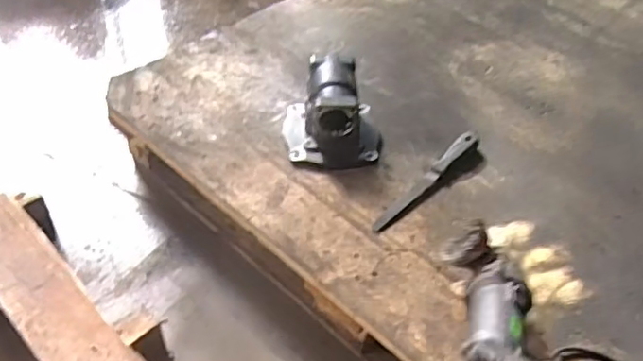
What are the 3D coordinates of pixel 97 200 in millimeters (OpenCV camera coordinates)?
(-383, 35, 1017)

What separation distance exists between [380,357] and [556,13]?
842 millimetres

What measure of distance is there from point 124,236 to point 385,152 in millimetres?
447

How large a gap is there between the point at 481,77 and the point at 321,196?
1.385ft

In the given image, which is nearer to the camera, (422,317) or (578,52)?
(422,317)

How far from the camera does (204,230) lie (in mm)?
976

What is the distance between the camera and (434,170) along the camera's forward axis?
35.77 inches

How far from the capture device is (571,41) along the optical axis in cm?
118.2

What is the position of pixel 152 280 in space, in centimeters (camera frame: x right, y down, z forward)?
(-26.2, 15.5, 92.3)

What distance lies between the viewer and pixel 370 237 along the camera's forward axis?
0.828 meters

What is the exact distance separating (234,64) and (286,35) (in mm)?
131

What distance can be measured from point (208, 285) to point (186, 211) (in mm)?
151

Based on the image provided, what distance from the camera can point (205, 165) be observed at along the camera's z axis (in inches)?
35.50

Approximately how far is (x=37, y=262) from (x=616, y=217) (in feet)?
2.722

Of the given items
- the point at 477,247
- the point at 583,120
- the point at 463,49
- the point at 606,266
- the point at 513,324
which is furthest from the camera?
the point at 463,49

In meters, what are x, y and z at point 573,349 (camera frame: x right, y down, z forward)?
(0.307, 0.206, 0.725)

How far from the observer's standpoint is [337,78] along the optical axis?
91.6 cm

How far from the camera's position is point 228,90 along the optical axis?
103.2cm

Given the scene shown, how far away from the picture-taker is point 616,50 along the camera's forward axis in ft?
3.795

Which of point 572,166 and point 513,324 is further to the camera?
point 572,166

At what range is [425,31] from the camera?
118.2 centimetres

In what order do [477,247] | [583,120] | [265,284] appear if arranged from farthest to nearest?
[583,120]
[265,284]
[477,247]

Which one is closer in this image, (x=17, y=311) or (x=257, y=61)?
(x=17, y=311)
